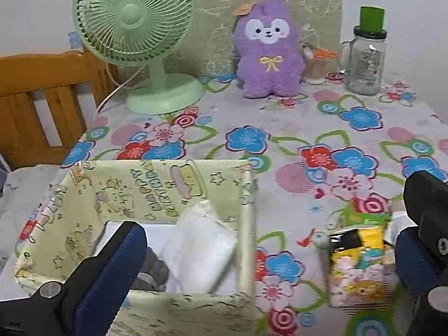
<question>In a smallest-to-largest lineup, would putting the purple plush toy after the white cloth seen at [199, 248] be a mistake?</question>
<answer>No</answer>
<question>In a largest-first ranking, would it be wrong to place the purple plush toy behind the white cloth seen at [199, 248]?</question>
<answer>Yes</answer>
<question>A list sorted from nearest to farthest from the camera puts the green desk fan before the yellow cartoon tissue pack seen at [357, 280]. Is that order correct or wrong?</question>
<answer>Wrong</answer>
<question>Which one, the purple plush toy or the yellow cartoon tissue pack, is not the rightmost of the two?</question>
<answer>The purple plush toy</answer>
<question>Which side of the frame, right or left, is free of the yellow cartoon tissue pack?</question>
<answer>Left</answer>
<question>If this scene were split into depth-ordered layers for compositing, would the layer for the yellow cartoon tissue pack sit above the layer for the green desk fan?</question>
<answer>Yes</answer>
